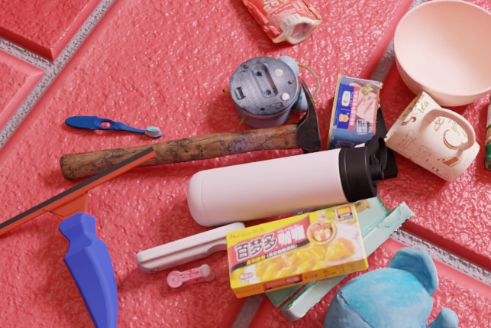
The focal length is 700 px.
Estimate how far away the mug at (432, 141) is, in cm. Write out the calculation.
Opposite edges: (400, 115), (472, 162)
True size across the line of sight ≈ 10.5 cm
Size in the image = sqrt((472 - 400)^2 + (162 - 115)^2) = 86 px
Depth = focal length * true size / size in the image = 700 * 10.5 / 86 = 85.5 cm
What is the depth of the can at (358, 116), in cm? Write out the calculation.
Opposite edges: (359, 78), (349, 147)
True size across the line of sight ≈ 8.8 cm
Size in the image = sqrt((359 - 349)^2 + (147 - 78)^2) = 70 px
Depth = focal length * true size / size in the image = 700 * 8.8 / 70 = 88.0 cm
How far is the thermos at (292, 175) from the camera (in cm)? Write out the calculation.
Opposite edges: (187, 203), (395, 161)
True size across the line of sight ≈ 25.4 cm
Size in the image = sqrt((395 - 187)^2 + (203 - 161)^2) = 212 px
Depth = focal length * true size / size in the image = 700 * 25.4 / 212 = 83.9 cm
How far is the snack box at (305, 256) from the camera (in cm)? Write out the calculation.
Opposite edges: (228, 266), (361, 235)
True size across the line of sight ≈ 15.3 cm
Size in the image = sqrt((361 - 228)^2 + (266 - 235)^2) = 137 px
Depth = focal length * true size / size in the image = 700 * 15.3 / 137 = 78.2 cm
